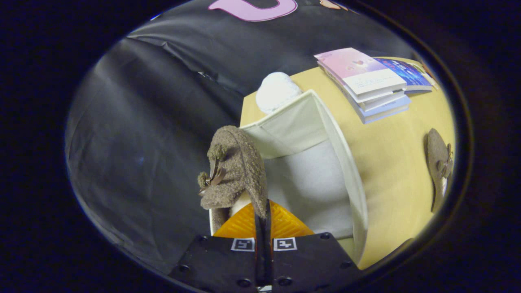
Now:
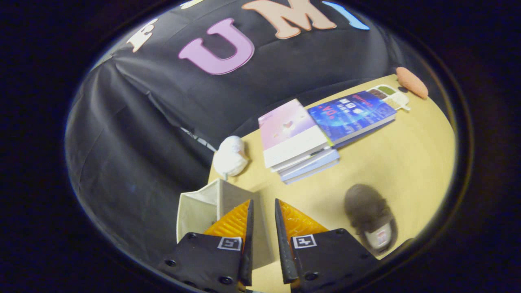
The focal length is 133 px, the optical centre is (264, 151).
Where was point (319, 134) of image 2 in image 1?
[396, 75]
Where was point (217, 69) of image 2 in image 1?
[254, 17]
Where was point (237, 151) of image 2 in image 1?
[293, 83]
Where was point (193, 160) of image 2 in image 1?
[216, 107]
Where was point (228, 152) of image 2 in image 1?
[281, 83]
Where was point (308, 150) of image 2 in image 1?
[391, 86]
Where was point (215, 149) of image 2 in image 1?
[242, 99]
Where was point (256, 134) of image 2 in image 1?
[304, 75]
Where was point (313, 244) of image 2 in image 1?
on the gripper
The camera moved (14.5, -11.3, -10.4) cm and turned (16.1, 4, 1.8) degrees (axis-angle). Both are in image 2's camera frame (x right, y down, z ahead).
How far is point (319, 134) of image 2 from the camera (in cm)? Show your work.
Match in image 1: (396, 75)
Lens distortion: too large to triangulate
Estimated depth ≈ 29.2 cm
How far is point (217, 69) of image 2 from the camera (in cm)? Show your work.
Match in image 1: (254, 17)
Lens distortion: too large to triangulate
Estimated depth ≈ 49.2 cm
